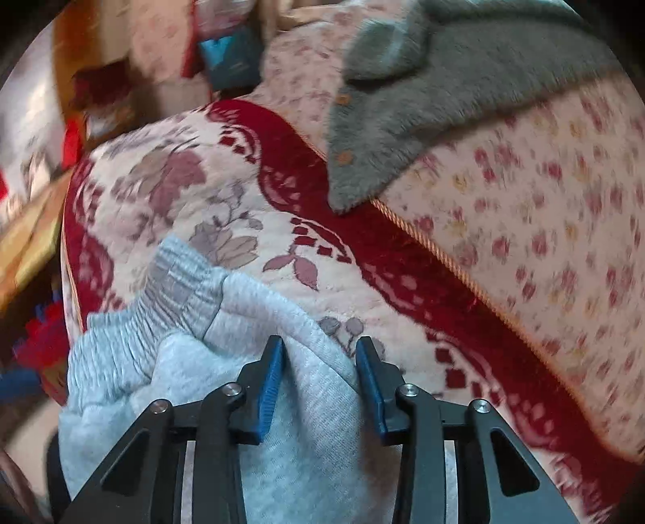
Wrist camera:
range to the spot at pixel (496, 360) (millimetres):
239
line length the spot at pixel (425, 182) to the spot at pixel (334, 283) (millimetres):
194
the spot at pixel (509, 146) distance from viewpoint (millimetres):
227
